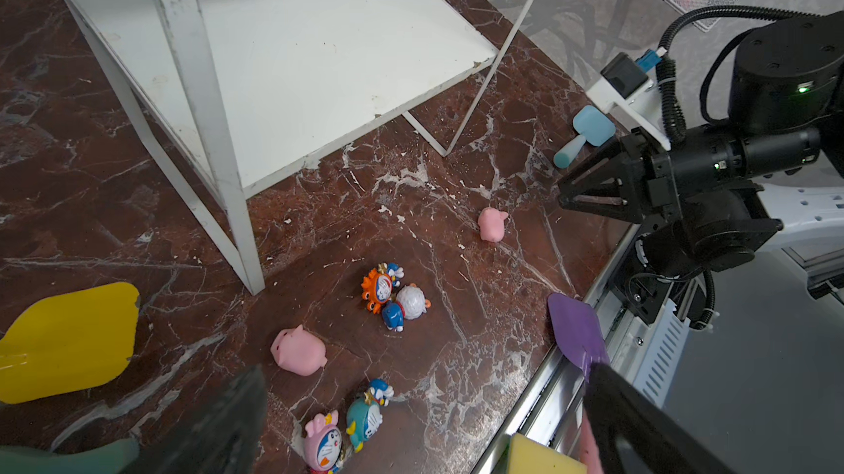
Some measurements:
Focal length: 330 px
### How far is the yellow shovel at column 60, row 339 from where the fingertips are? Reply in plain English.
32.5 cm in a straight line.

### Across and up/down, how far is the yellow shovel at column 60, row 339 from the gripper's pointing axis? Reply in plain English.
Shift 27.8 cm left and 11.8 cm down.

